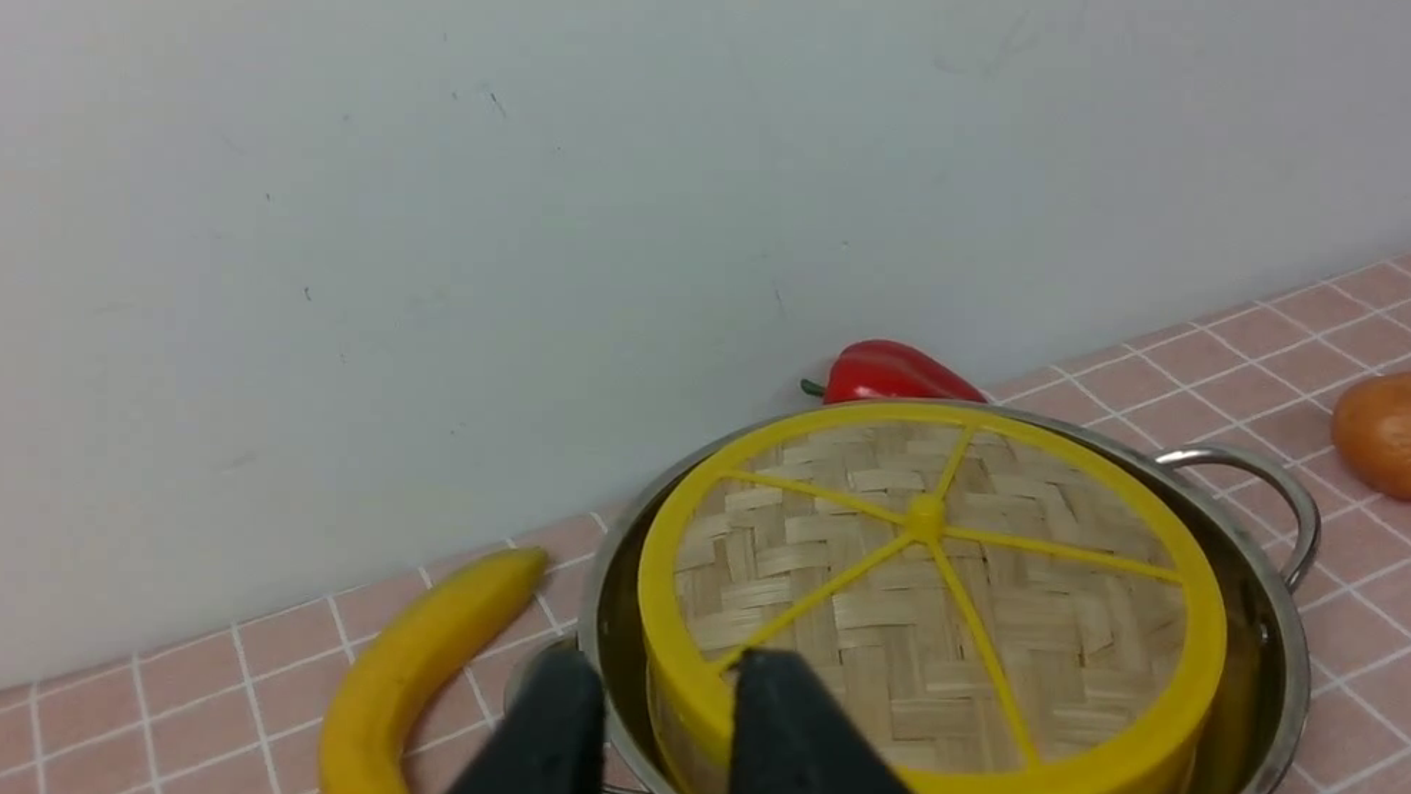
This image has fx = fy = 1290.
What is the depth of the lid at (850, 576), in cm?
47.1
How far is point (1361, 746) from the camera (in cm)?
52.8
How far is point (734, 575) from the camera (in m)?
0.49
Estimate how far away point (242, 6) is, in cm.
48.3
